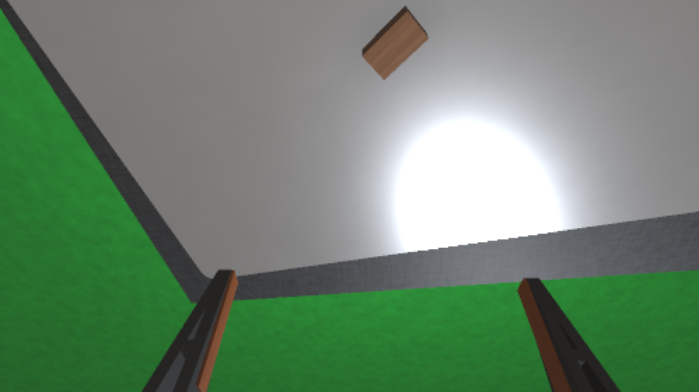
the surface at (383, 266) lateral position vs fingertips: Right by 1 inch
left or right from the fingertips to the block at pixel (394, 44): Right
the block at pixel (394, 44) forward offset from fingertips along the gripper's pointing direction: 10 inches
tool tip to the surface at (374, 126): 11 inches
